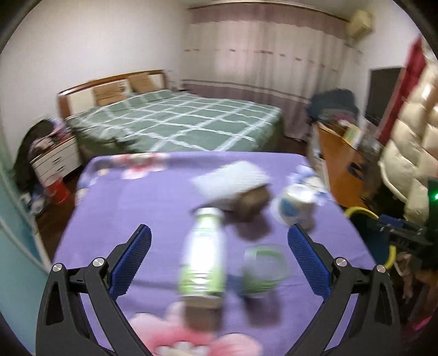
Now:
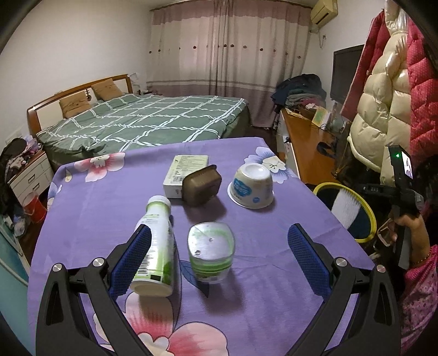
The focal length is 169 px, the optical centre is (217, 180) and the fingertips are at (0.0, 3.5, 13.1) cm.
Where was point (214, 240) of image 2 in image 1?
[268, 259]
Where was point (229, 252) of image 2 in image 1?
[282, 271]
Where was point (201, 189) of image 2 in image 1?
[253, 206]
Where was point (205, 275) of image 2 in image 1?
[255, 291]
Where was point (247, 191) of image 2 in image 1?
[293, 212]
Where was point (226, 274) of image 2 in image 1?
[271, 290]
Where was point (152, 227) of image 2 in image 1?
[207, 240]
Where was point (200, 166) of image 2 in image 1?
[252, 182]
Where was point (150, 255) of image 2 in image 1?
[210, 271]
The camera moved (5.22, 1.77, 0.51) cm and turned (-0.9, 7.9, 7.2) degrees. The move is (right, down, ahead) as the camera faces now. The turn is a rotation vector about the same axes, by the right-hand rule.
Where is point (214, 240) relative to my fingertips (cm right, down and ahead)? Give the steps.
In image 1: (268, 259)
Lens distortion: too large to triangulate
Depth ≈ 16.4 cm
Right of the camera ≈ -0.3 cm
Down from the camera ≈ 6.1 cm
From the fingertips = (right, down, depth) − fingertips = (-0.3, 6.1, 16.4) − (0.0, 3.5, 13.1) = (-0.3, 2.6, 3.3) cm
Between the fingers? no
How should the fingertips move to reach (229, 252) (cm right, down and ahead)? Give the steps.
In image 1: (282, 271)
Lens distortion: too large to triangulate
Depth ≈ 15.5 cm
Right of the camera ≈ 1.2 cm
Down from the camera ≈ 7.1 cm
From the fingertips = (right, down, depth) − fingertips = (1.2, 7.1, 15.5) − (0.0, 3.5, 13.1) = (1.2, 3.6, 2.4) cm
Between the fingers? no
